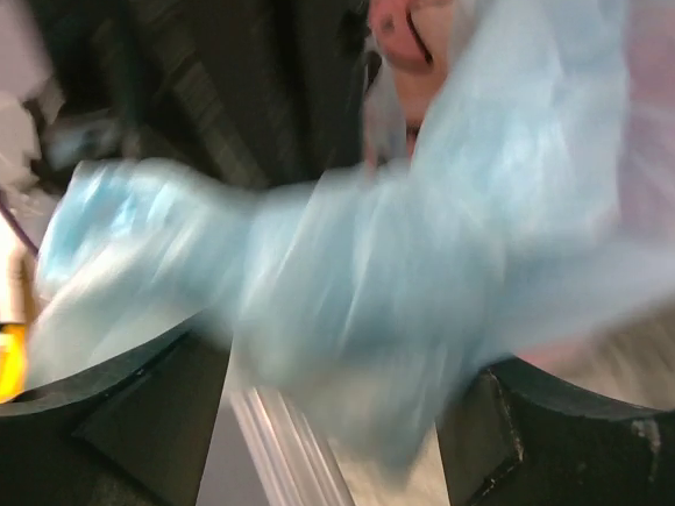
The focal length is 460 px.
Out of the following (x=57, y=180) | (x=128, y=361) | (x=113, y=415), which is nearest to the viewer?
(x=113, y=415)

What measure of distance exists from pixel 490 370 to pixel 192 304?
63 mm

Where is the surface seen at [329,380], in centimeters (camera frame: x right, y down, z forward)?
(-0.2, 2.6, 9.4)

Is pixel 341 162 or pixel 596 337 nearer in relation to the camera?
pixel 341 162

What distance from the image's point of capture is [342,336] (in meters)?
0.09

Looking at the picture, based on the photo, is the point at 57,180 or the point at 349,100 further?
the point at 57,180

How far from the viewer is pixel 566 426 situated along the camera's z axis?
0.05m

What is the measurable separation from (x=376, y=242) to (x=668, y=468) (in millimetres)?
61

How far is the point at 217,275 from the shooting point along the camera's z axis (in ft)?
0.31

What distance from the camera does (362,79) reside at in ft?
0.32

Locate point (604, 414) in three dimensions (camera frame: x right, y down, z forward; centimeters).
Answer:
(3.6, 2.2, 6.1)

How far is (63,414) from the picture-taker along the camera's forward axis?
0.06 meters

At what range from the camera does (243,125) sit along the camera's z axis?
0.288ft

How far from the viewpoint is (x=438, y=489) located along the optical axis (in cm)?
29.1

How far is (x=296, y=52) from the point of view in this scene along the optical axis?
0.288 ft

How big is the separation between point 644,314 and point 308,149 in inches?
7.80

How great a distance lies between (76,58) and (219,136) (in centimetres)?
4.7

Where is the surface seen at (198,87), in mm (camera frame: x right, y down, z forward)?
(-25, -29, 81)

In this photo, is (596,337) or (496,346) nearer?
(496,346)

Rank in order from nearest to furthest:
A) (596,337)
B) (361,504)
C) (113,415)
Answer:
(113,415)
(596,337)
(361,504)

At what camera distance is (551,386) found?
0.267 feet

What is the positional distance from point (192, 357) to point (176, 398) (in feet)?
0.04

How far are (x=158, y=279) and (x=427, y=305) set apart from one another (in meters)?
0.06
